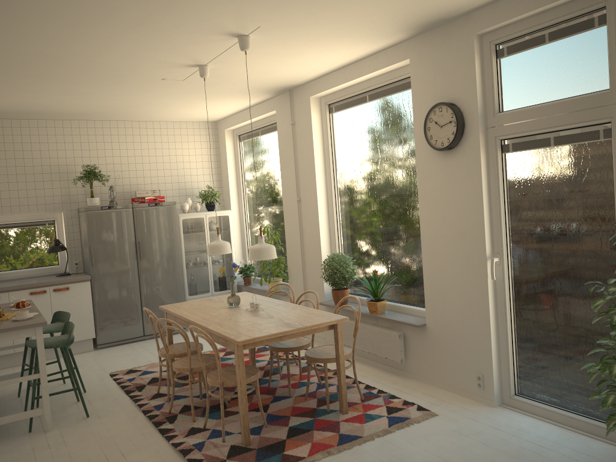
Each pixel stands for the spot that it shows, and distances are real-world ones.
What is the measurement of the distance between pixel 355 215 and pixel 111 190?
3.23 m

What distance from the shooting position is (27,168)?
6593mm

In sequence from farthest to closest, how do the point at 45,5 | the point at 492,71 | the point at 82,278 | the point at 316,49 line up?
the point at 82,278
the point at 316,49
the point at 492,71
the point at 45,5

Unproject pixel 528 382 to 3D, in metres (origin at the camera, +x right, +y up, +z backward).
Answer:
(1.59, -1.12, -3.85)

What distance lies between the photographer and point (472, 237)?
4016 millimetres

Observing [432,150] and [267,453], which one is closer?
[267,453]

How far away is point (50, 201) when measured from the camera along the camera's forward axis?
6.73 m

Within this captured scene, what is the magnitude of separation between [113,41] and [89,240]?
10.7 feet

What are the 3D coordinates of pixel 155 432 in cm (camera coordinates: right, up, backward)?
(-114, -153, -399)

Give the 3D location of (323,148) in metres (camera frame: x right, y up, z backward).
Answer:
(0.17, 0.86, -5.83)

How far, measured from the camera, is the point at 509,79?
376 centimetres

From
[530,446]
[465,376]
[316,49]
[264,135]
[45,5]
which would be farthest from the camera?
[264,135]

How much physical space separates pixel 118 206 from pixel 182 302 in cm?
221

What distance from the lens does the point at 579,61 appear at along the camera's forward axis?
3321 millimetres

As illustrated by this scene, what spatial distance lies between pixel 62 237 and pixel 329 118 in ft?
12.6

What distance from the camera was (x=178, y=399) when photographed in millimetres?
4599

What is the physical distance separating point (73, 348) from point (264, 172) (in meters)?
3.22

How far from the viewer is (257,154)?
7.28m

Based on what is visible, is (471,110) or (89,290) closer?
(471,110)

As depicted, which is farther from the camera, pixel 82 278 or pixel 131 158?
pixel 131 158

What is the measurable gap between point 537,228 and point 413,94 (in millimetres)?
1508

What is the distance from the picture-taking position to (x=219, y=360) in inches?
144

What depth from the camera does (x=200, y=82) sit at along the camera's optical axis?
211 inches
